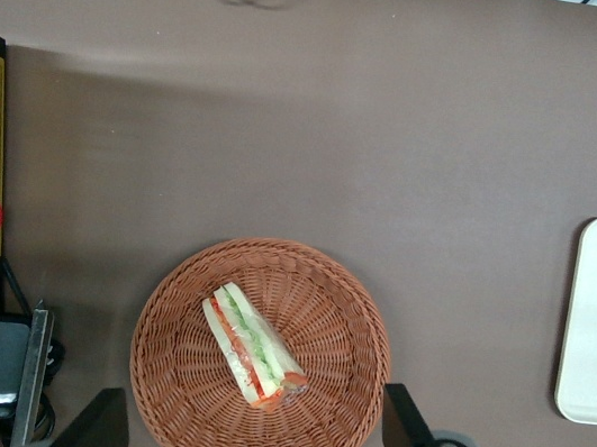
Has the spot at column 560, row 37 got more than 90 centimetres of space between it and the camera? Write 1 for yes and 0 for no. 0
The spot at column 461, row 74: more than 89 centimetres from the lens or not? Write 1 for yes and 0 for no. 0
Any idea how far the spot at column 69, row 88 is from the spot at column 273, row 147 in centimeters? roughly 25.8 centimetres
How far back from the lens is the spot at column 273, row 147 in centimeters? roughly 54.3 centimetres
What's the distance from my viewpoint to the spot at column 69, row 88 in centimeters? roughly 54.7 centimetres
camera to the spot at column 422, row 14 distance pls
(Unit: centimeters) roughly 54.1 centimetres
